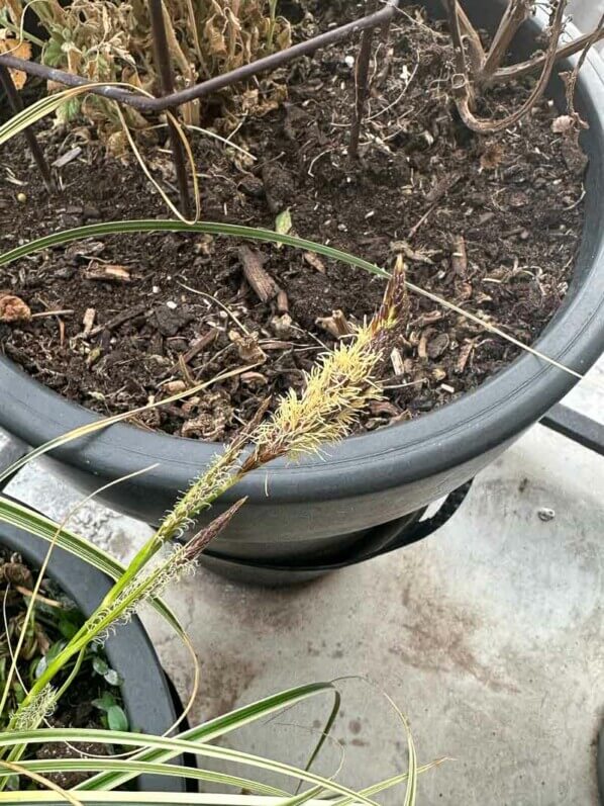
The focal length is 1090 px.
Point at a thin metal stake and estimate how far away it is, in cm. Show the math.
Location: (361, 90)
Endpoints: (353, 159), (368, 28)
Apparent span = √((368 − 353)² + (159 − 28)²) = 132 px
Real span ≈ 8.0 cm
Depth = focal length × real span ÷ apparent span = 1090 × 8.0 ÷ 132 = 66.1 cm
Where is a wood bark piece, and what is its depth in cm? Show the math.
Location: (258, 274)
Endpoints: (242, 247), (271, 298)
Apparent span = √((271 − 242)² + (298 − 247)²) = 59 px
Real span ≈ 3.8 cm
Depth = focal length × real span ÷ apparent span = 1090 × 3.8 ÷ 59 = 70.2 cm
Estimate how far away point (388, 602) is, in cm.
93.5
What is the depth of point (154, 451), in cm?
58.8
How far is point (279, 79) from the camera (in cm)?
79.2
